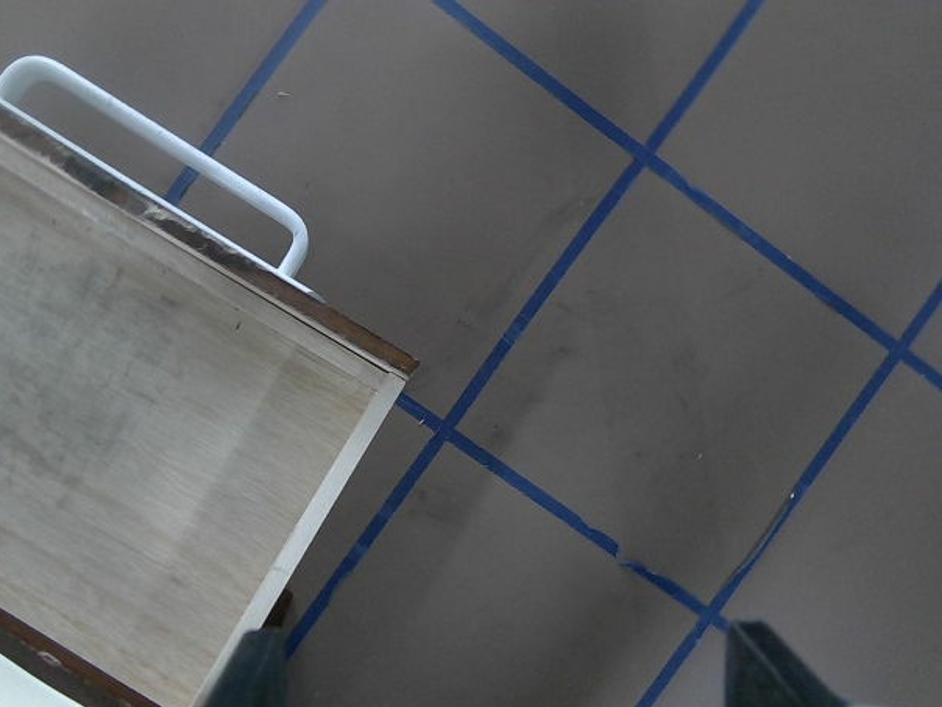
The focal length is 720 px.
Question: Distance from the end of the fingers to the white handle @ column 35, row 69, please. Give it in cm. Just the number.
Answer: 34.1

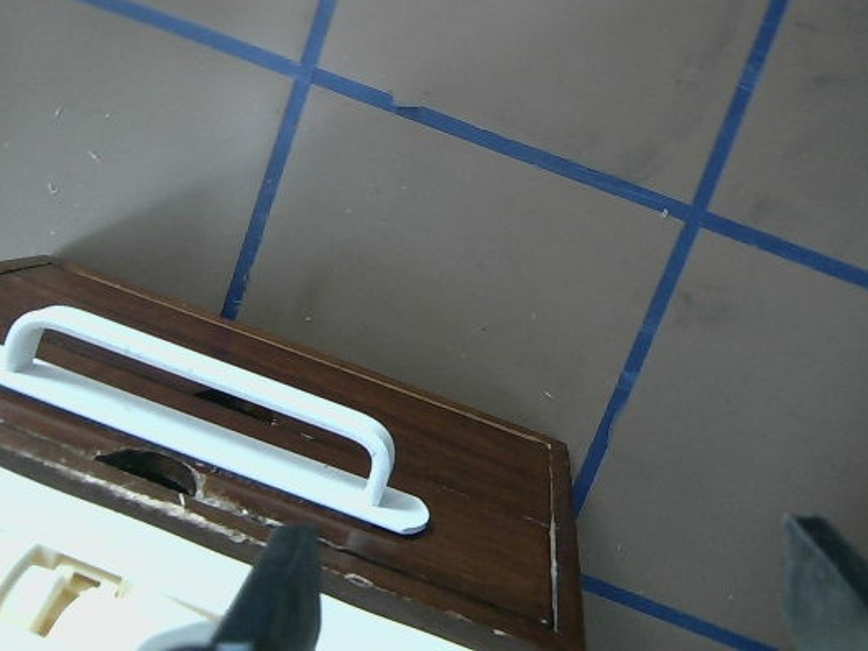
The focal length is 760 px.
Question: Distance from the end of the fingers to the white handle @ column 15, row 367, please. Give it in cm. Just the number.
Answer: 25.5

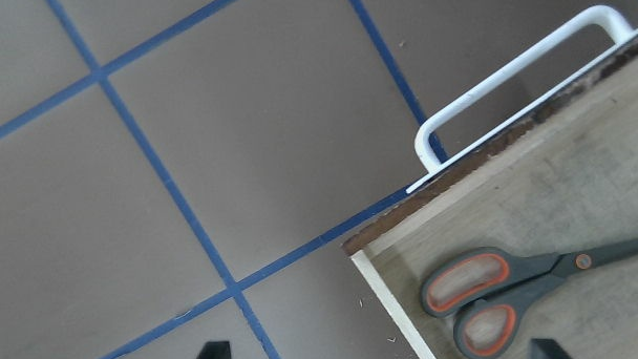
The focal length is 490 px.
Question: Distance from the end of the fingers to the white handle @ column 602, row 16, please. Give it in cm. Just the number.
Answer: 29.0

